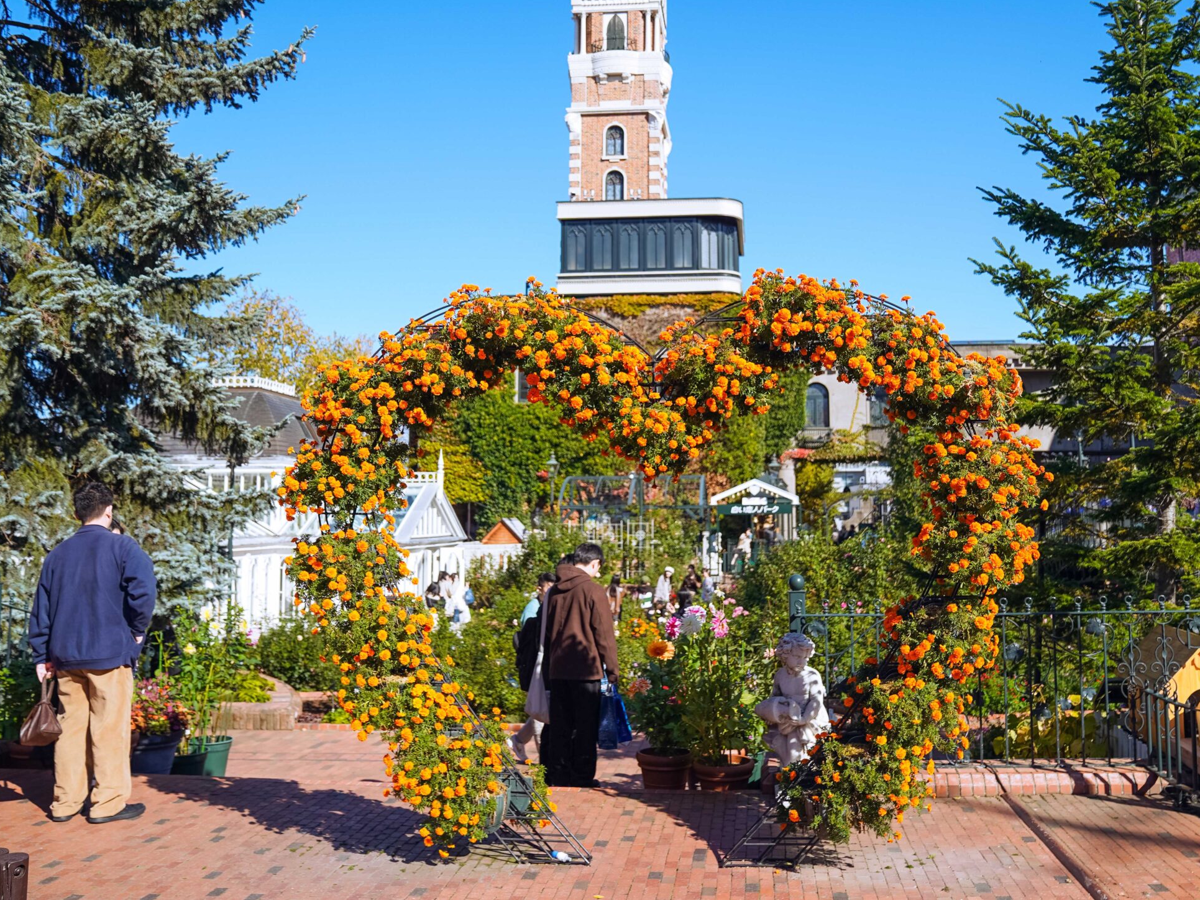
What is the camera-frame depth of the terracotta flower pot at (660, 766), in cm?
696.9
